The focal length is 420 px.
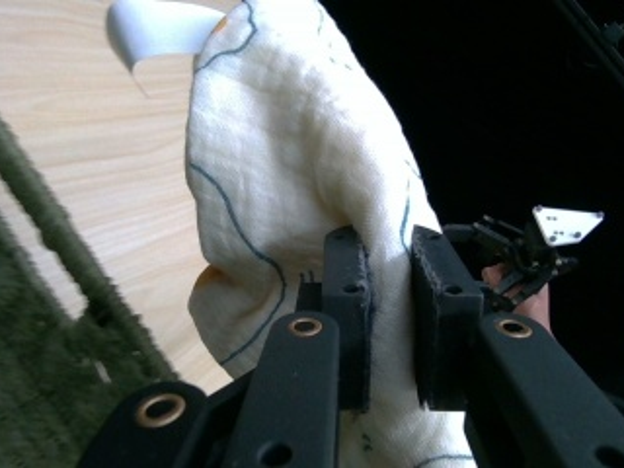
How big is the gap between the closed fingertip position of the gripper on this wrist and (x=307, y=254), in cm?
2.0

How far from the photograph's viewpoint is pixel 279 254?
0.385ft

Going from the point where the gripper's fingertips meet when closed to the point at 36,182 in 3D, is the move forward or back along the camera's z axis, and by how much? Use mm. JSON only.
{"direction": "forward", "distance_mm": 58}

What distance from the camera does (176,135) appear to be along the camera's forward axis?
16.07 inches

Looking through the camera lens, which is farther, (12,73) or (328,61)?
(12,73)

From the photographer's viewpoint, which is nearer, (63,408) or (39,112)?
(63,408)

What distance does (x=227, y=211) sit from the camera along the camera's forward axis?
0.369 ft

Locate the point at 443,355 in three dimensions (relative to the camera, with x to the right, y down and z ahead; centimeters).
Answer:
(2.5, 2.3, 7.7)

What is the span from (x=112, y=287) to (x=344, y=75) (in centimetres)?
11.9

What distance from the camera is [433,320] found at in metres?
0.08

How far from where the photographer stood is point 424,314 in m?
0.08

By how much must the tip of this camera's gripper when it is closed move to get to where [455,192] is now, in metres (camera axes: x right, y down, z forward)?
(0.351, -0.116, 0.952)

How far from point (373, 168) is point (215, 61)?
2.02 inches

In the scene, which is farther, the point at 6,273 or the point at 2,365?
the point at 2,365

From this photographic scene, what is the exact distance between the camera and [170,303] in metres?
0.31

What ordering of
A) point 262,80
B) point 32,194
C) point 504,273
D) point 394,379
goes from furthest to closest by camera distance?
point 504,273 > point 32,194 > point 262,80 > point 394,379

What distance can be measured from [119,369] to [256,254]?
100 mm

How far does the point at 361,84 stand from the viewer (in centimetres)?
10.3

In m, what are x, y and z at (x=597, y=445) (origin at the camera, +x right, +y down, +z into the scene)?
(0.033, 0.024, 0.046)

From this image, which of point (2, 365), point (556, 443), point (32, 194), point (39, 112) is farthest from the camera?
point (39, 112)

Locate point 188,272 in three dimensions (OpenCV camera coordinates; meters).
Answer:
(-0.095, 0.029, 0.334)

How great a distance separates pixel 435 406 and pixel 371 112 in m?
0.07

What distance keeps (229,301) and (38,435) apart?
0.520 ft

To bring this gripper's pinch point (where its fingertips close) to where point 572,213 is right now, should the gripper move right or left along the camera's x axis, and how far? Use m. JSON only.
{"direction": "right", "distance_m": 0.278}

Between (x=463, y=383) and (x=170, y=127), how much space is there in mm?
390

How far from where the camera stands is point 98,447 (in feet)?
0.17

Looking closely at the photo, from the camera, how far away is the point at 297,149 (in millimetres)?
107
